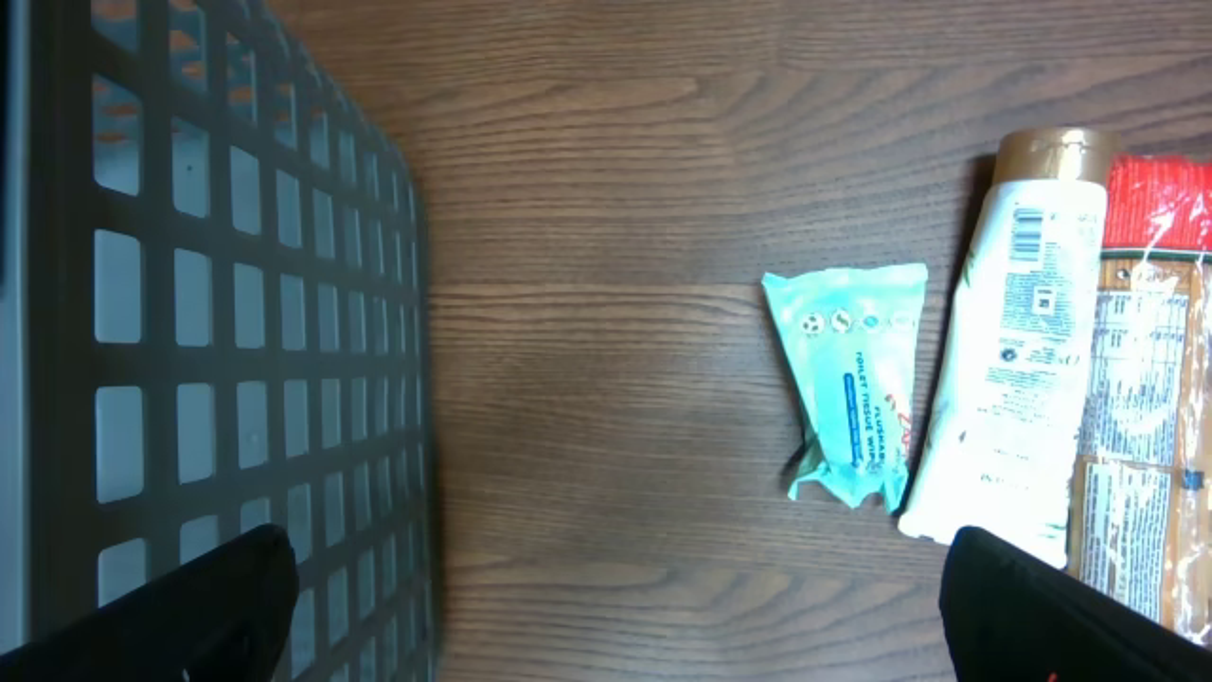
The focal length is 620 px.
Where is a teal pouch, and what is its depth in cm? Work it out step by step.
Pixel: (843, 311)
Edges: (844, 270), (860, 502)
Apparent span = √((860 − 844)² + (502 − 270)²) = 233 px
Actual span ≈ 12.0 cm
Distance = focal length × actual span / apparent span = 620 × 12.0 / 233 = 31.9 cm
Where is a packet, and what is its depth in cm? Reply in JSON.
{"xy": [1142, 512], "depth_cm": 28.7}
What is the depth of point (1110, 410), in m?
0.292
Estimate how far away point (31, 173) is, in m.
0.120
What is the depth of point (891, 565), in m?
0.335
